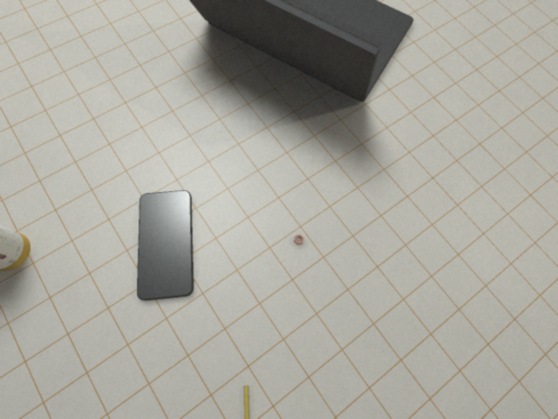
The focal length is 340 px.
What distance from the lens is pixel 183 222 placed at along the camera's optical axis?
0.470m

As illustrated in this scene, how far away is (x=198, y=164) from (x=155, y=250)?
14.3 cm

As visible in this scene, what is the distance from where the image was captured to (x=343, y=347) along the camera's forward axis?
0.434 metres

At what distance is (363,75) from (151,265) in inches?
14.82

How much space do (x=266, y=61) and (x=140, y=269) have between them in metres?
0.396

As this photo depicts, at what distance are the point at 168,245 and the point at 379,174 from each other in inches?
12.97

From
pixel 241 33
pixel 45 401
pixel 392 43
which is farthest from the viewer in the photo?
pixel 392 43

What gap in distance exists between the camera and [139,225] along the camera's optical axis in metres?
0.465

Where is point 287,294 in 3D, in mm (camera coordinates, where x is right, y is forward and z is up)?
(11, 453, -115)

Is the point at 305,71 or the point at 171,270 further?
the point at 305,71

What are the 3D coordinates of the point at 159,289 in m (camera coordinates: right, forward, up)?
(-0.155, 0.438, -0.104)

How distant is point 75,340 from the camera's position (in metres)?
0.421

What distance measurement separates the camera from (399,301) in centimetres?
45.7

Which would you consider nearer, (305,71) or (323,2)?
(305,71)

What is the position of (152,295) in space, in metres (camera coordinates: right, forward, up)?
(-0.164, 0.435, -0.111)

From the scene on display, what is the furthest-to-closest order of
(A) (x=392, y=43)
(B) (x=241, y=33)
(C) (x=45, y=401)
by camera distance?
(A) (x=392, y=43)
(B) (x=241, y=33)
(C) (x=45, y=401)

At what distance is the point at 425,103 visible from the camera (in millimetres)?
569

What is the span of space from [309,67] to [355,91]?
81 mm

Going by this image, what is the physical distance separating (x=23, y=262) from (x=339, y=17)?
63.4cm

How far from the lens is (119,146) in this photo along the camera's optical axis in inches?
20.19

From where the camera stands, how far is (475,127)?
0.558m

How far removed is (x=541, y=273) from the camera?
48.1cm

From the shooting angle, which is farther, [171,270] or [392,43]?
[392,43]
